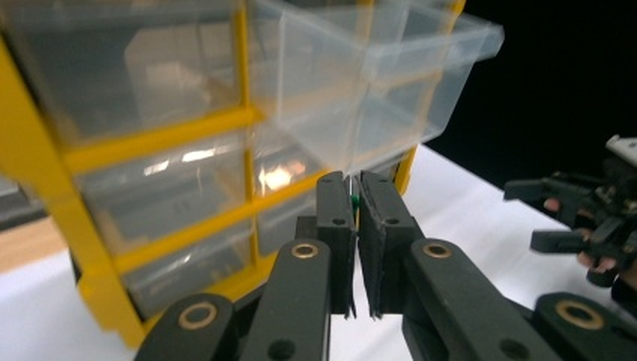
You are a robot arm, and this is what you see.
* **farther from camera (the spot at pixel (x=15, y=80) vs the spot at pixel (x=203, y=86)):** spot at pixel (x=203, y=86)
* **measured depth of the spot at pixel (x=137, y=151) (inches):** 8.1
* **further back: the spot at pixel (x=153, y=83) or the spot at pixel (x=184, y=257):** spot at pixel (x=184, y=257)
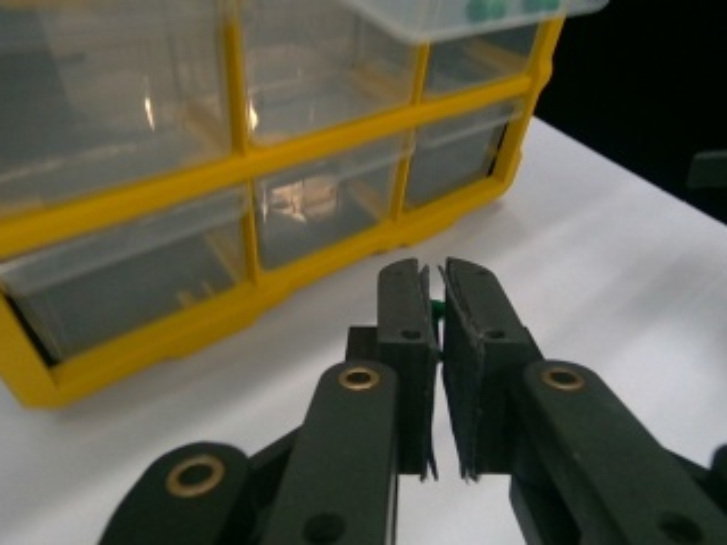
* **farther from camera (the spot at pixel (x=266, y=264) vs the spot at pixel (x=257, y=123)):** spot at pixel (x=266, y=264)
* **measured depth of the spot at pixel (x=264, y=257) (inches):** 12.5
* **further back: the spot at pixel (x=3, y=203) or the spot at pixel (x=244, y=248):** spot at pixel (x=244, y=248)
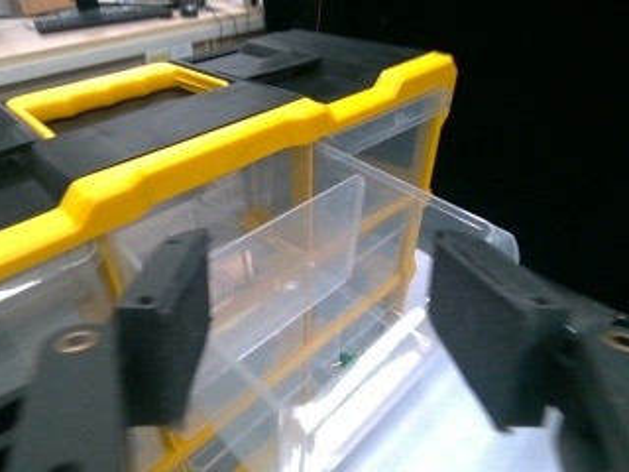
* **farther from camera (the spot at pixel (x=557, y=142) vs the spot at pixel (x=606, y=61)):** spot at pixel (x=557, y=142)
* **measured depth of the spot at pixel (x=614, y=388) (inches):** 2.4
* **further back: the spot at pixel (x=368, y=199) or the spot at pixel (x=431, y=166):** spot at pixel (x=431, y=166)
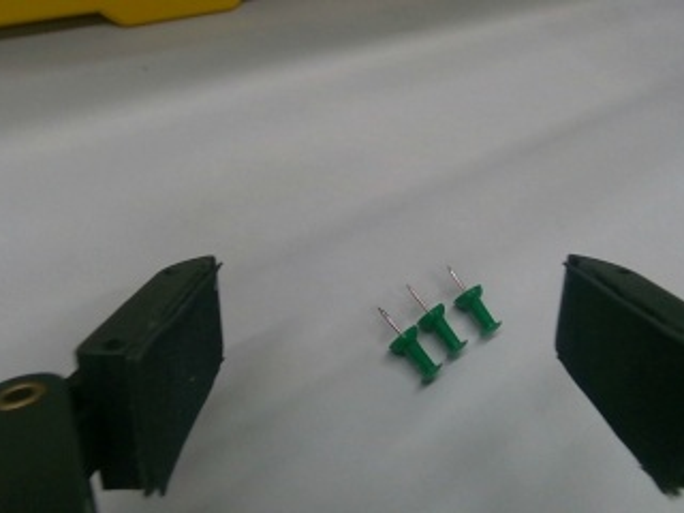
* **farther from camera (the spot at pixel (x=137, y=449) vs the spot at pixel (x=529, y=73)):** spot at pixel (x=529, y=73)
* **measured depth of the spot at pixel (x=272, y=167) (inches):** 6.2
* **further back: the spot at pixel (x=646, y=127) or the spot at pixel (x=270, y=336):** spot at pixel (x=646, y=127)
